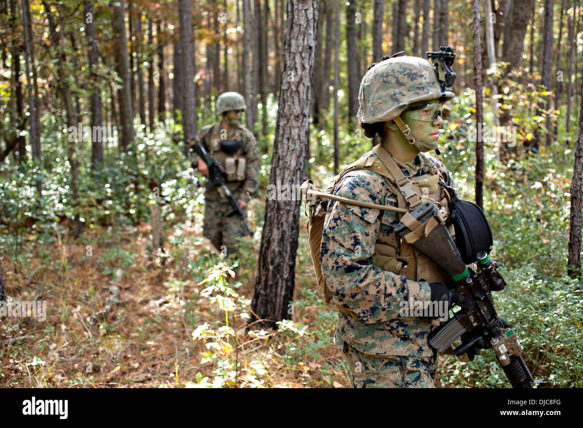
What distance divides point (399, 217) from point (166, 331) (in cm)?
350

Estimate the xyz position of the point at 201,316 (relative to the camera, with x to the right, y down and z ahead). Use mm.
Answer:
(-1002, 1136, 4770)

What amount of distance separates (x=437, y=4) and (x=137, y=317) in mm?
13510

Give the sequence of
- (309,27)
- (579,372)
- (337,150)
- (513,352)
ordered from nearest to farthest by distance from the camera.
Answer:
1. (513,352)
2. (579,372)
3. (309,27)
4. (337,150)

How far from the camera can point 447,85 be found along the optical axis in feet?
7.22

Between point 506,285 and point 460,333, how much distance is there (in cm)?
176

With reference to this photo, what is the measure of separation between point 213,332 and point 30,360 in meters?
1.90

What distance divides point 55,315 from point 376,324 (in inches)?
157

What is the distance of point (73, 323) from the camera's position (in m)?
4.59

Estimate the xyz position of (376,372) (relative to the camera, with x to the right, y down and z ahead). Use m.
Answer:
(0.42, 0.78, 2.12)

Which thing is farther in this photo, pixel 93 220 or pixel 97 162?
pixel 97 162

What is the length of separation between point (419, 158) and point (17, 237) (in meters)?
6.21

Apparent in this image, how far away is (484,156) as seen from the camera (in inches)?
226

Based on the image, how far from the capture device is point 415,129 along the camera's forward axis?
6.98ft

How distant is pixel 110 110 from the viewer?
18.8 meters

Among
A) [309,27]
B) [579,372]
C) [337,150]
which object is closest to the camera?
[579,372]

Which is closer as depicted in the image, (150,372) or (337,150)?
(150,372)

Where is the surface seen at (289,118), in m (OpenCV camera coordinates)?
(-0.02, -0.89, 3.99)

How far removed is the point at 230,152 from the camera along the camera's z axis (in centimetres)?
610

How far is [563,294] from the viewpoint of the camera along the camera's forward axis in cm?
299

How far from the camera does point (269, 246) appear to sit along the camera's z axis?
164 inches

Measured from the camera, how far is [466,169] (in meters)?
6.21

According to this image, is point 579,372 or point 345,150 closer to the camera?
point 579,372
